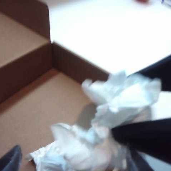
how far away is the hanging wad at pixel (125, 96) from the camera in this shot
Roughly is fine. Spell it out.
twelve centimetres
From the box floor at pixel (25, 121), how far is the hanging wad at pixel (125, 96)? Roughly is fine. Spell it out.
seventeen centimetres
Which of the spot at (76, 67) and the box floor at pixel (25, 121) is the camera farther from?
the spot at (76, 67)
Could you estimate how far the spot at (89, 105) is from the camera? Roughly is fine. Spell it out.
twenty-seven centimetres
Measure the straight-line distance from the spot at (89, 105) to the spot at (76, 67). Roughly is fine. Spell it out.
seven centimetres
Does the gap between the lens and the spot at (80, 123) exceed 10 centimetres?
yes
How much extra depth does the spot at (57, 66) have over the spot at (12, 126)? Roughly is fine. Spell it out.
eight centimetres
